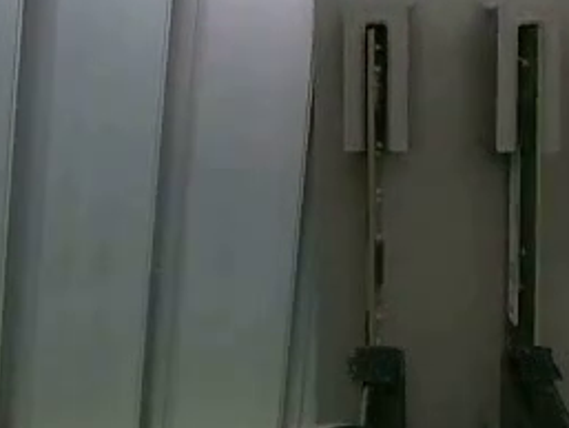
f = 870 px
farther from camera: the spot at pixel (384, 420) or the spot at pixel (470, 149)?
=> The spot at pixel (470, 149)
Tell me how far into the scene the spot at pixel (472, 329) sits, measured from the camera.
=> 232 mm
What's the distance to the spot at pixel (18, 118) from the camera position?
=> 245 mm
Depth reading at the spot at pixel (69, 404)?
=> 257 mm
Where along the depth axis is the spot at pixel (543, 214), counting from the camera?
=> 225 mm
